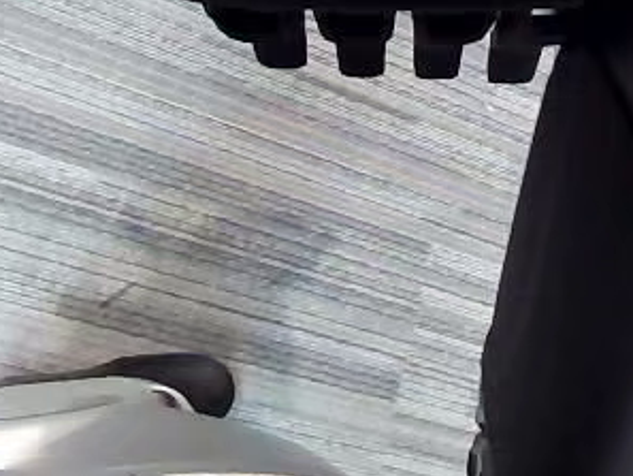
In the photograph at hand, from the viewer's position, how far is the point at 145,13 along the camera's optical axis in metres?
0.546

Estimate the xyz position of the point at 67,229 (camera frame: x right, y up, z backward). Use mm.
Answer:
(-191, 9, -531)

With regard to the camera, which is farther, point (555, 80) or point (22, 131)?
point (22, 131)

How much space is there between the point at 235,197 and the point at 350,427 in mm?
219

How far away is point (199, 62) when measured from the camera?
55.3 cm

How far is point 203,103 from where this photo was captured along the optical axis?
552mm

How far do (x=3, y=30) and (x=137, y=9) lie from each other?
0.100m

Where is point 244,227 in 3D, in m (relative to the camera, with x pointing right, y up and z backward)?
(-0.060, 0.010, -0.554)

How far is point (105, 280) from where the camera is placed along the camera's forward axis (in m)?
0.534

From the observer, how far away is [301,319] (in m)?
0.559

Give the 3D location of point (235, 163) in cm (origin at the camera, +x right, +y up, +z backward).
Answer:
(-6.8, 6.5, -55.5)

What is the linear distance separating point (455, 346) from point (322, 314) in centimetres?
12.7

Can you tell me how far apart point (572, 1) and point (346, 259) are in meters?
0.517

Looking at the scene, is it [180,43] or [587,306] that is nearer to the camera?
[587,306]

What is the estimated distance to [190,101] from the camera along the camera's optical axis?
55.0 centimetres

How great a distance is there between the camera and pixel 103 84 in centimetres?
53.9

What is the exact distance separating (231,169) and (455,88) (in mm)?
226

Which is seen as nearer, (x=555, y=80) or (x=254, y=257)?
(x=555, y=80)

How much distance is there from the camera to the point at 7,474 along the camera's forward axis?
154 mm

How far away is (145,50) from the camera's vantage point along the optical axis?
545 millimetres

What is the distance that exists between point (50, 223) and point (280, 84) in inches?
8.42
